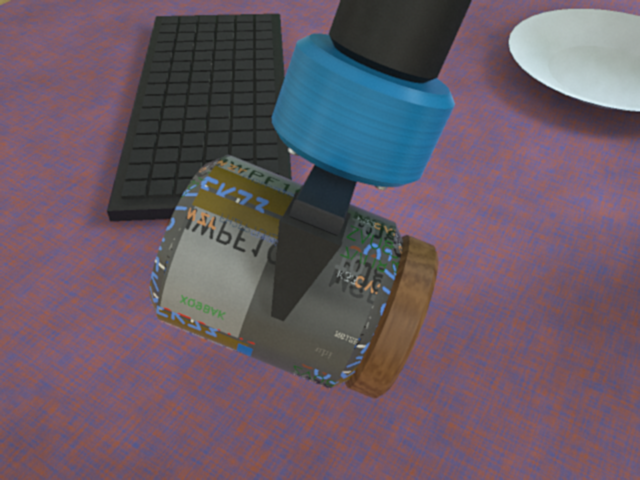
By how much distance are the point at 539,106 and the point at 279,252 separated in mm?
439

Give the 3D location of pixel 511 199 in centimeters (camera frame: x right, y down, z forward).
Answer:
(14.3, -3.0, 46.0)

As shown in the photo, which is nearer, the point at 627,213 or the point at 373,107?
the point at 373,107

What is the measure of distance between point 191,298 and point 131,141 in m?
0.297

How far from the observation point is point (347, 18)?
19.5 cm

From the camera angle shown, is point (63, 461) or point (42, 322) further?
point (42, 322)

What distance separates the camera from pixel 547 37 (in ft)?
2.036

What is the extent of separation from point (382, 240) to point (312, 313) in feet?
0.125

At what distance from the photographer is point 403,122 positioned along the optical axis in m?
0.193

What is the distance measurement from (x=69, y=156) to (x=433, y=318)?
12.34 inches

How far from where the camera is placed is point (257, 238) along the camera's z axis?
21.8cm

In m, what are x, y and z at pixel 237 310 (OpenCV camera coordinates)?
(-0.029, 0.025, 0.220)

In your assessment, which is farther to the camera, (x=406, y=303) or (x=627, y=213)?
(x=627, y=213)

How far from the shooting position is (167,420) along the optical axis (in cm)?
32.9

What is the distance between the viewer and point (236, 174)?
0.231 metres

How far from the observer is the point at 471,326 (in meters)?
0.376

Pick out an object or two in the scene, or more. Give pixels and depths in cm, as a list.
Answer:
- jar [236, 281]: 21.7 cm

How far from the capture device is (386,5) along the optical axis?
186mm
